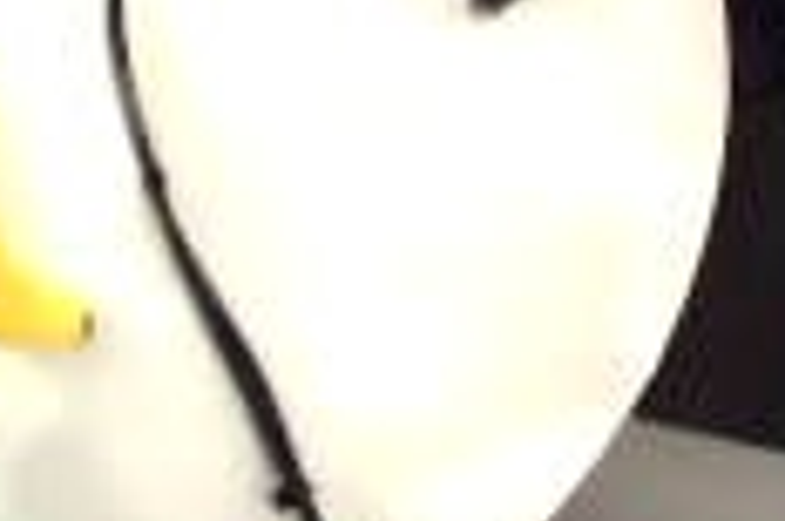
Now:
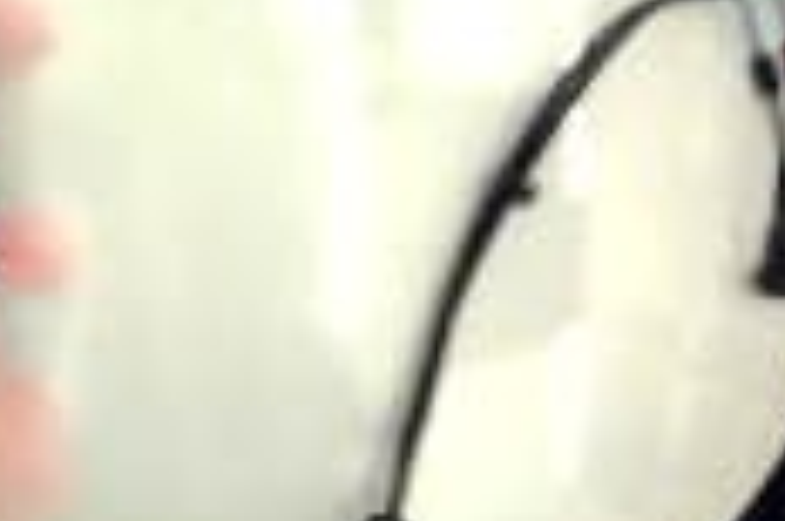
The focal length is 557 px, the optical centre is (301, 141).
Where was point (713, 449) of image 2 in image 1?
[534, 228]
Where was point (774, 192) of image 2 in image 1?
out of view
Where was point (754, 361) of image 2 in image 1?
[539, 100]
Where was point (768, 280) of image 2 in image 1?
out of view
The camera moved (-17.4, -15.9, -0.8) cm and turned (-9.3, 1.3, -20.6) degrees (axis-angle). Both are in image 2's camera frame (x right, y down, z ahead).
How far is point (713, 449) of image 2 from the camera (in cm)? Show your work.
Match in image 1: (534, 228)
Lens distortion: too large to triangulate
Estimated depth: about 24.7 cm
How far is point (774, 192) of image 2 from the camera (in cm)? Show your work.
Match in image 1: out of view, so can't triangulate
Estimated depth: about 25.0 cm
